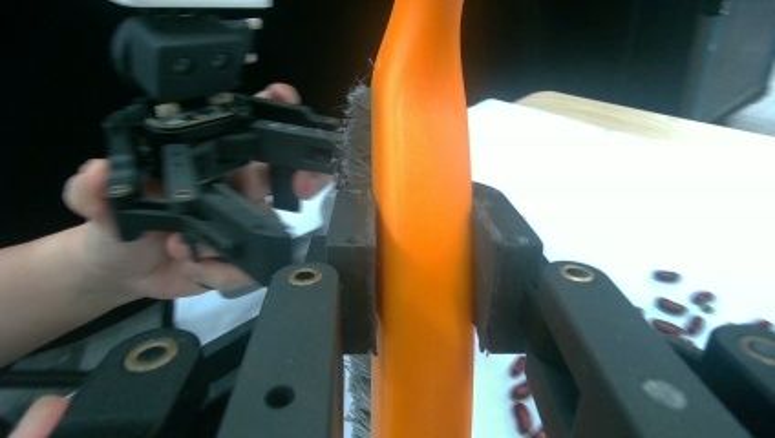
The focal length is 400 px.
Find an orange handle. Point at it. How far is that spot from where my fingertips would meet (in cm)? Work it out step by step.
Where the fingertips would meet: pixel (418, 241), depth ≈ 11.2 cm
Orange handle: pixel (423, 360), depth ≈ 8.0 cm
Ahead = object depth - fingertip depth = 8.0 - 11.2 = -3.2 cm
Right of the fingertips ≈ -0.2 cm
Down from the fingertips ≈ 2.2 cm
Distance = √(ahead² + right² + down²) = √((-3.2)² + (-0.2)² + 2.2²) = 3.9 cm
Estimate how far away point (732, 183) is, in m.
0.338
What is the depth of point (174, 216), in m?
0.145
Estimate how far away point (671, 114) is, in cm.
134.4
